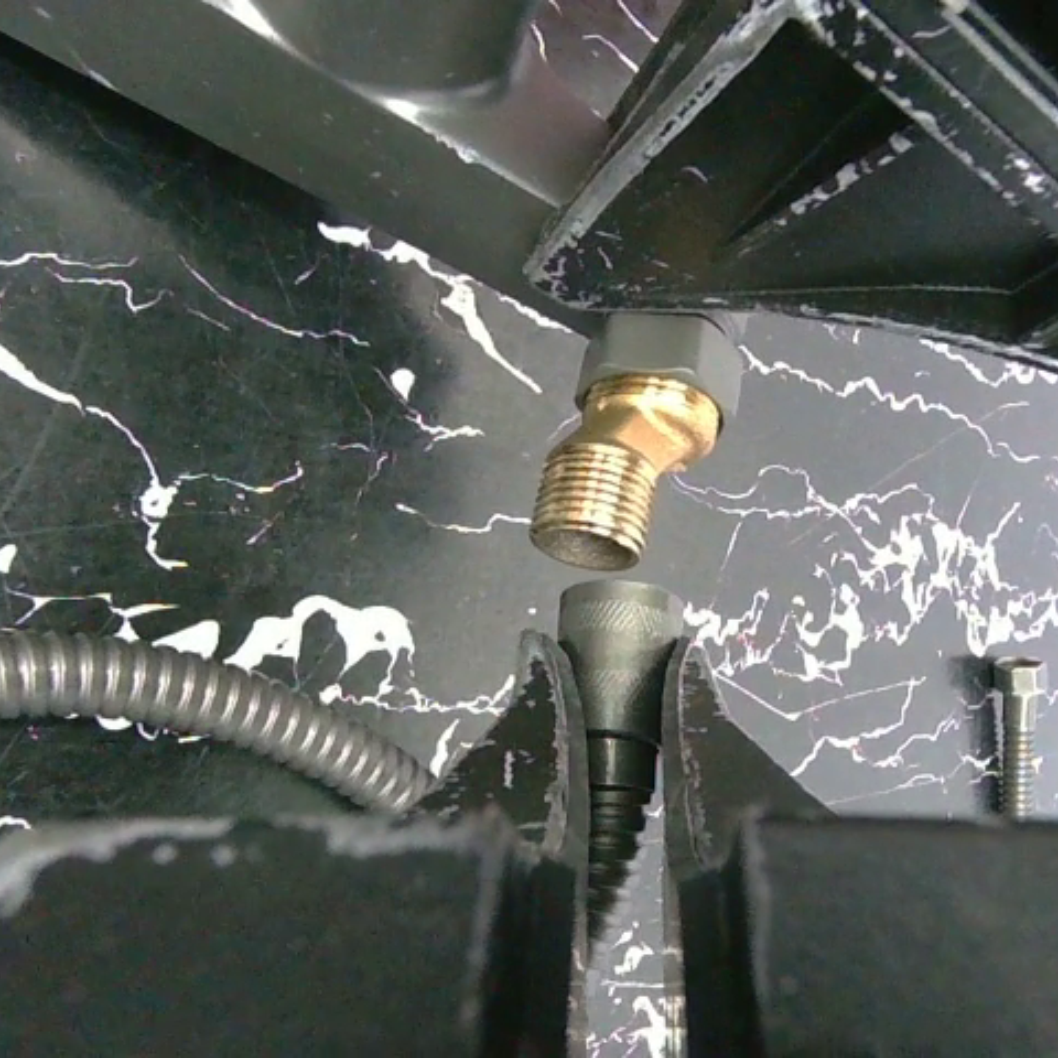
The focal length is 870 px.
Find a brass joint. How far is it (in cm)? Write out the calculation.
Location: (649, 424)
Edges: (563, 561), (675, 379)
Size in the image = √((675 − 563)² + (561 − 379)²) = 214 px
Actual size ≈ 3.7 cm
Distance from the camera = focal length × actual size ÷ size in the image = 870 × 3.7 ÷ 214 = 15.0 cm
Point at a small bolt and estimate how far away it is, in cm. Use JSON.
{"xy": [1021, 682], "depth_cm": 39.8}
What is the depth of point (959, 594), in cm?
38.7
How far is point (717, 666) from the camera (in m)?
0.267
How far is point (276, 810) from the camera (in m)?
0.170
